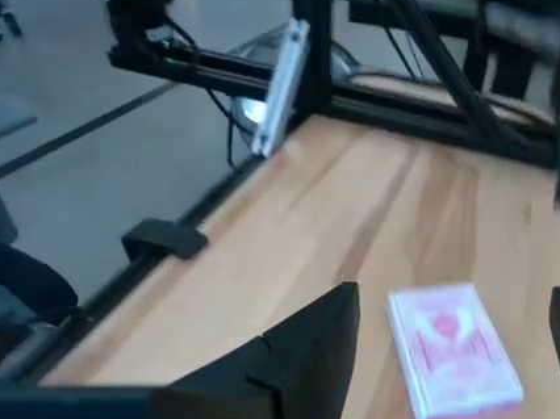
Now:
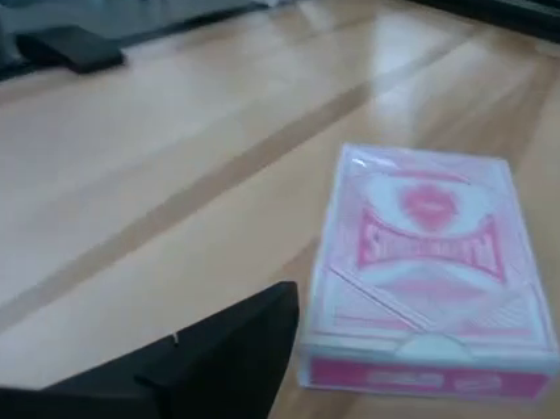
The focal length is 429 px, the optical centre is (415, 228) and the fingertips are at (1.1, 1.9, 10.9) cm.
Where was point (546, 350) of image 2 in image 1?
[516, 389]
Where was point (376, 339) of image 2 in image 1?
[450, 405]
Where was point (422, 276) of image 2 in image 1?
[457, 367]
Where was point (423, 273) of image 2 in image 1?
[457, 366]
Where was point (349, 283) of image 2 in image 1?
[429, 380]
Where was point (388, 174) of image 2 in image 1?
[420, 309]
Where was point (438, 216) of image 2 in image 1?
[452, 330]
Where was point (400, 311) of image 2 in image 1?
[454, 388]
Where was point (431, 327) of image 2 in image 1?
[469, 393]
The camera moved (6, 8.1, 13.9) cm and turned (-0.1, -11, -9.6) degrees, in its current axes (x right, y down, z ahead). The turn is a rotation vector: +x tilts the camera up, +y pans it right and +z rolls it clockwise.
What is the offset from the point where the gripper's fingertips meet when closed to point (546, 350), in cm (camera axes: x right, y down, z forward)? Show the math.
Same point in image 1: (516, 389)
Lens distortion: small
Corrected for the turn = (516, 389) rotated by (0.1, 11, 9.6) degrees = (577, 420)
Parallax in y = 420 - 350 = 70 px
Pixels from centre = 420 - 228 = 192 px
Depth = (focal length * move down - pixels from centre * move ahead) / parallax = (429 * 8.1 - 192 * 13.9) / 70 = (3474.9 - 2668.8) / 70 = 806.1 / 70 = 11.5 cm
Right of the camera = (x - centre x) * depth / focal length = (546 - 415) * 11.5 / 429 = 3.5 cm
Down from the camera = (y - centre y) * depth / focal length = (350 - 228) * 11.5 / 429 = 3.3 cm
Offset = (right, down, depth) - fingertips = (3.5, 3.3, 11.5) - (1.1, 1.9, 10.9) = (2.4, 1.4, 0.6) cm
If I closed now, would that point be between the fingertips? maybe
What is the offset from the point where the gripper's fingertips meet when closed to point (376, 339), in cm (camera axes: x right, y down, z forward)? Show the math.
Same point in image 1: (450, 405)
Lens distortion: small
Corrected for the turn = (450, 405) rotated by (0.1, 11, 9.6) degrees = (503, 420)
Parallax in x = 503 - 376 = 127 px
Pixels from centre = 503 - 415 = 88 px
Depth = (focal length * move right - pixels from centre * move ahead) / parallax = (429 * 6 - 88 * 13.9) / 127 = (2574 - 1223.2) / 127 = 1350.8 / 127 = 10.6 cm
Right of the camera = (x - centre x) * depth / focal length = (376 - 415) * 10.6 / 429 = -1.0 cm
Down from the camera = (y - centre y) * depth / focal length = (339 - 228) * 10.6 / 429 = 2.7 cm
Offset = (right, down, depth) - fingertips = (-1.0, 2.7, 10.6) - (1.1, 1.9, 10.9) = (-2.1, 0.8, -0.3) cm
If I closed now, would that point be between the fingertips? maybe
